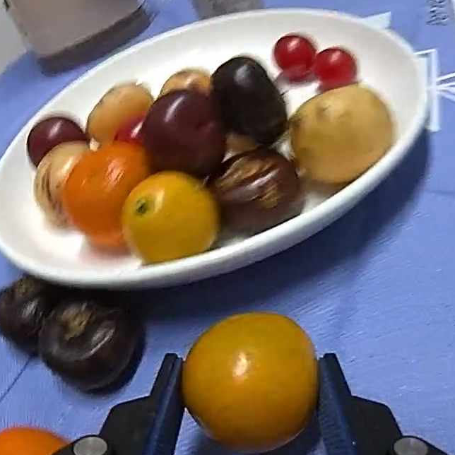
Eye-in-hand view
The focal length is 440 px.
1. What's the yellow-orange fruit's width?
Roughly 0.036 meters.
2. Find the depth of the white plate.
Roughly 0.156 meters.
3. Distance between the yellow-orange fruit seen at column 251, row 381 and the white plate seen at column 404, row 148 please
Roughly 0.108 meters.
